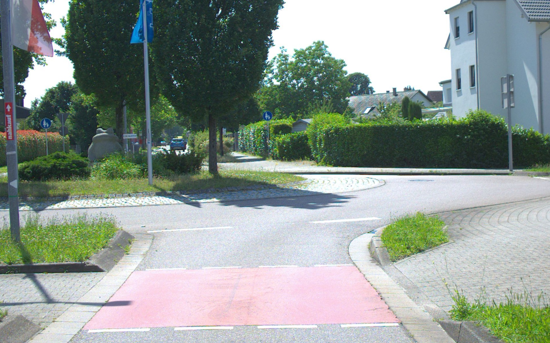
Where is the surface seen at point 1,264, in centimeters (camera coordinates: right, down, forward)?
(-341, 115, 1247)

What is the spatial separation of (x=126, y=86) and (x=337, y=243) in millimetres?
20113

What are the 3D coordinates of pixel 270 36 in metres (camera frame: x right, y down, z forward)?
(-0.14, -3.74, 28.00)

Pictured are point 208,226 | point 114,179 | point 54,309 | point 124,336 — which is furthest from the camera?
point 114,179

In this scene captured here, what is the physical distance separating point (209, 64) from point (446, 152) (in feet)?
63.1

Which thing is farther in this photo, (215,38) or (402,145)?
(402,145)

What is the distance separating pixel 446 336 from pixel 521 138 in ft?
119

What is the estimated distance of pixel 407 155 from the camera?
148 ft

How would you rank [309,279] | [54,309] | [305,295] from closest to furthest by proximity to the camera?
[54,309] < [305,295] < [309,279]

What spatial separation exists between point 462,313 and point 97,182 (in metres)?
19.2

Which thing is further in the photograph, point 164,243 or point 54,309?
point 164,243

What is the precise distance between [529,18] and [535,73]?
2.83 metres

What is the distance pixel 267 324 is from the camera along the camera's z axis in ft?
28.3

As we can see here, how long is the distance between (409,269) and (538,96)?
1496 inches

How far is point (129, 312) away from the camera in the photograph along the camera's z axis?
939cm

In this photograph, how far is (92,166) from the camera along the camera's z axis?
28.8 meters

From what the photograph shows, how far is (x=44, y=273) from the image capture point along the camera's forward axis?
1241 cm

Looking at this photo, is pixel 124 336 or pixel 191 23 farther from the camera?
pixel 191 23

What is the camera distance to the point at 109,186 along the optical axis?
26.0 m

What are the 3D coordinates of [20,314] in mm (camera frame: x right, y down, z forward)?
(-2384, 1329, 9387)

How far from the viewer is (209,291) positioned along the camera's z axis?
10.7 m

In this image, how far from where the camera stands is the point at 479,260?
12373 millimetres

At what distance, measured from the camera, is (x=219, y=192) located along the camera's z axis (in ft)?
83.4
